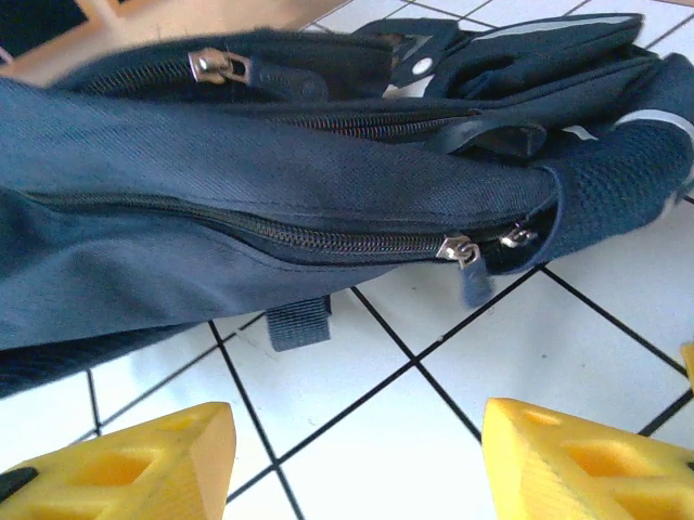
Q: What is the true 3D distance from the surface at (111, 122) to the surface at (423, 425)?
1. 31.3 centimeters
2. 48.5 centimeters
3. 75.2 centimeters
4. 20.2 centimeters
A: 4
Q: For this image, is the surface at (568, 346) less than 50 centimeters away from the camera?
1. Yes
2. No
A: 1
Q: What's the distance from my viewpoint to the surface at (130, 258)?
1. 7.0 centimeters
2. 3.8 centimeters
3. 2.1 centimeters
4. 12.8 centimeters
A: 4
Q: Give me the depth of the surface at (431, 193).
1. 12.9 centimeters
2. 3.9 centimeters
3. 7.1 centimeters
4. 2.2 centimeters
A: 1
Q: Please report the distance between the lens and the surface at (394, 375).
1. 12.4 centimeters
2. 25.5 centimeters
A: 2
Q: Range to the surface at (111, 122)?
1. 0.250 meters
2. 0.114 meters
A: 2
